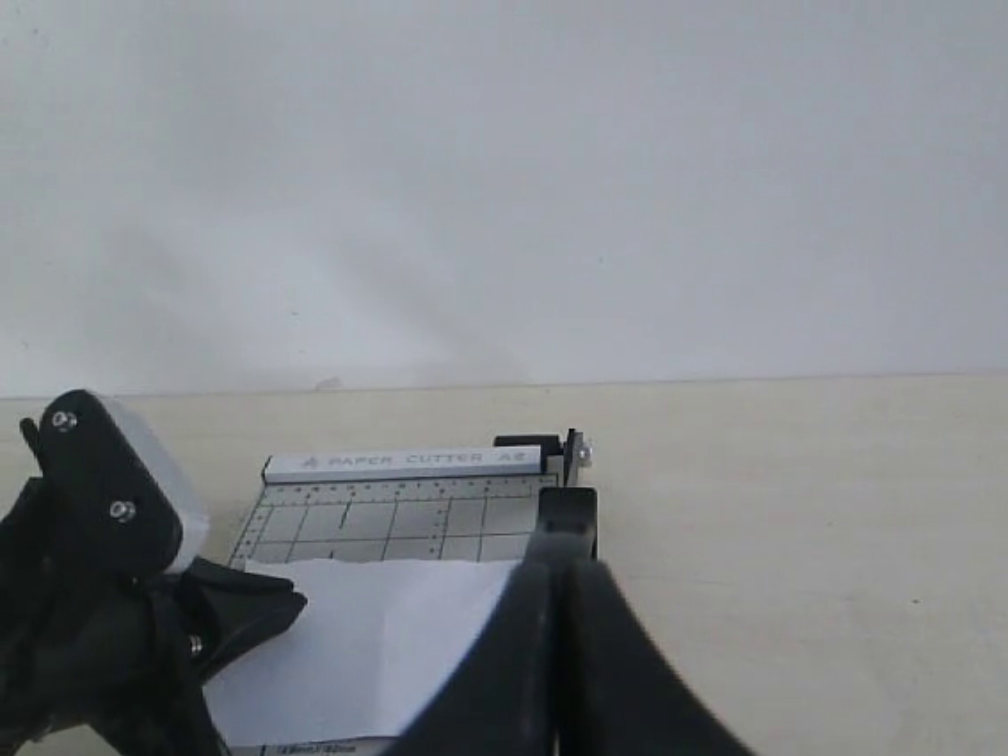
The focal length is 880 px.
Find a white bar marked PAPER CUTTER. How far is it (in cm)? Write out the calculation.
Location: (406, 463)
Endpoints: (263, 470), (540, 460)
Span in pixels = √((540 − 263)² + (470 − 460)²) = 277 px
Physical span ≈ 16.1 cm
Distance = focal length × physical span ÷ span in pixels = 880 × 16.1 ÷ 277 = 51.1 cm
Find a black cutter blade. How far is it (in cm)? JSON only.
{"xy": [571, 465], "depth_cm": 50.8}
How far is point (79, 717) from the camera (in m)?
0.305
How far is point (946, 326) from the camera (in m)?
0.612
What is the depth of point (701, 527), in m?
0.513
